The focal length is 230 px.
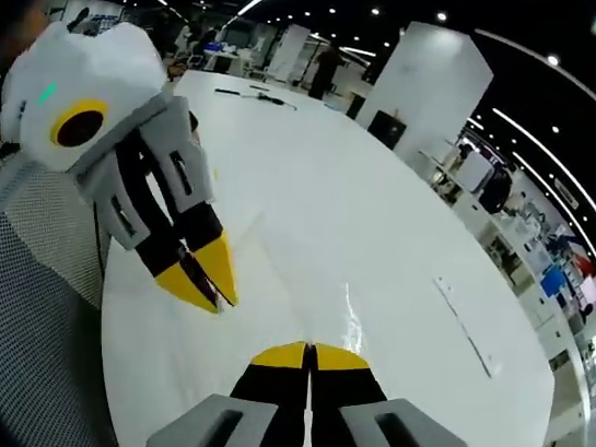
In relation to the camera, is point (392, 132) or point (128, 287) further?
point (392, 132)

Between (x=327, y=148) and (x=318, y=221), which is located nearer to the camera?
(x=318, y=221)

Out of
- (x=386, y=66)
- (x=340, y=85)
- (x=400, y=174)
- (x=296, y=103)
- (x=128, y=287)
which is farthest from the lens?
(x=340, y=85)

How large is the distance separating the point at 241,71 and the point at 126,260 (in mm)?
4860

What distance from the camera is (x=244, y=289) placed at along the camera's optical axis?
260 mm

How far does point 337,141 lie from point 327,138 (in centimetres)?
4.6

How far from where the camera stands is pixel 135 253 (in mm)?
227

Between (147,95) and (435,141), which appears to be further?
(435,141)

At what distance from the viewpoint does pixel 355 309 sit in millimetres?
299

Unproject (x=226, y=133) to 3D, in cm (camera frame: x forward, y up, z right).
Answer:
(54.7, 23.2, -18.5)

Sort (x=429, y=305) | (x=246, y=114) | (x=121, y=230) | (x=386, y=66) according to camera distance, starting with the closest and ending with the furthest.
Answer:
(x=121, y=230)
(x=429, y=305)
(x=246, y=114)
(x=386, y=66)

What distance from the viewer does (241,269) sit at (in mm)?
280

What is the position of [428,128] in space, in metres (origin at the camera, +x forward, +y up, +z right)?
(1.917, 0.969, 1.293)

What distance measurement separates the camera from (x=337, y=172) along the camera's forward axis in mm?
631

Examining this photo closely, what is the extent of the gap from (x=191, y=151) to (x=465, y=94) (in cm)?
278.8

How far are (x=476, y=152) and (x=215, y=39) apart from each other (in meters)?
4.890

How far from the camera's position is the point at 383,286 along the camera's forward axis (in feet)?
1.167

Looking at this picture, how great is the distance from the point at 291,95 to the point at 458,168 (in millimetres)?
1681

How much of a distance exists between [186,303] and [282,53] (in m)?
5.500

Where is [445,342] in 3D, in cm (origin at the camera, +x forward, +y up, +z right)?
(30.7, -21.0, 25.9)

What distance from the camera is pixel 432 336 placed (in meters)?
0.309

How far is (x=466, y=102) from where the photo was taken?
5.754 feet

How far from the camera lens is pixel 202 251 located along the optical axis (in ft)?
0.417
